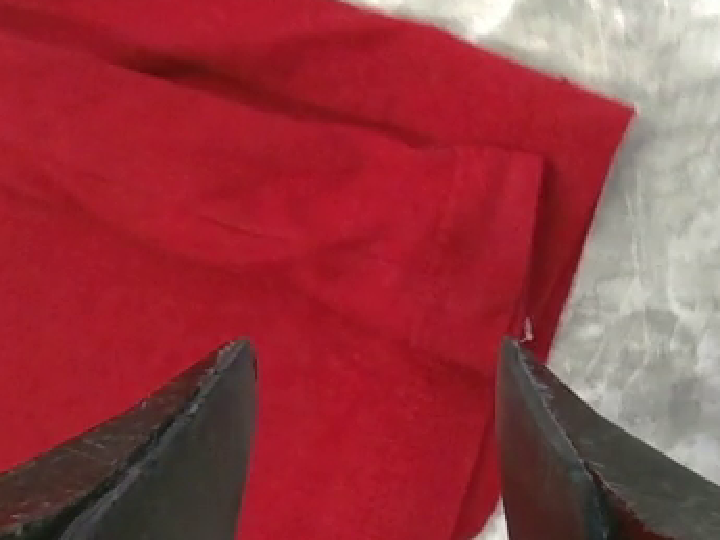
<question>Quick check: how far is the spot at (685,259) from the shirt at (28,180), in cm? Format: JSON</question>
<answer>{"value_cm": 18.8}</answer>
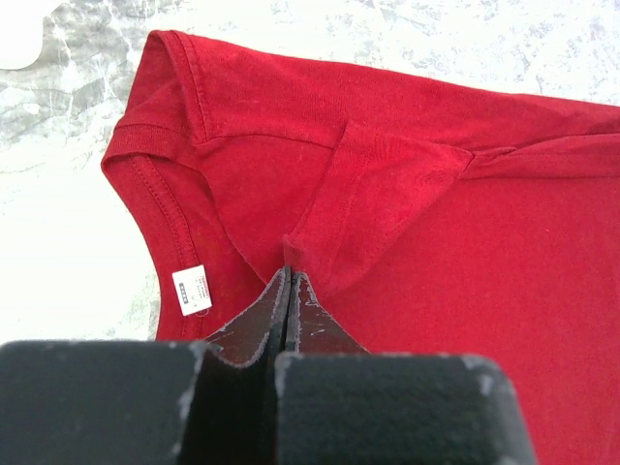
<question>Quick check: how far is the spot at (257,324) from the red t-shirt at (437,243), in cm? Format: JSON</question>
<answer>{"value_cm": 23.6}</answer>
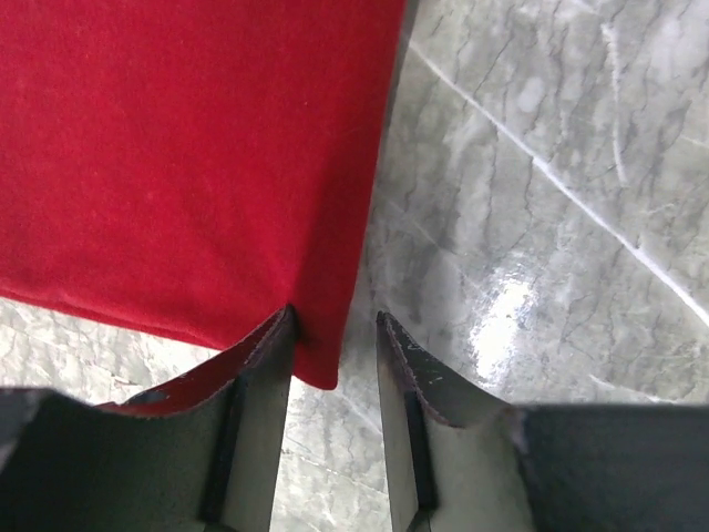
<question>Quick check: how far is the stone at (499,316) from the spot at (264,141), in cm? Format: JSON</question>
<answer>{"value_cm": 9.7}</answer>
